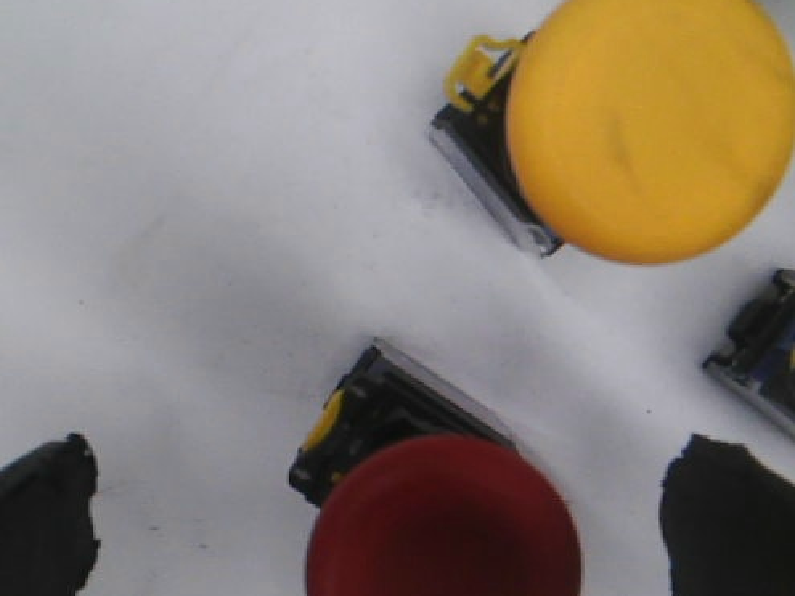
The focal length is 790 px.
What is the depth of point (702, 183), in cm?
10.3
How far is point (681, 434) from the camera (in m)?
0.19
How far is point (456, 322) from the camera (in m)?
0.18
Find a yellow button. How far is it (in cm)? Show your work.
Position in the image: (654, 100)
Edges: (546, 222), (759, 8)
Apparent size = sqrt((759 - 546)^2 + (222 - 8)^2) = 302 px
Actual size ≈ 3.8 cm
Distance from the camera = focal length * actual size / apparent size = 790 * 3.8 / 302 = 9.9 cm
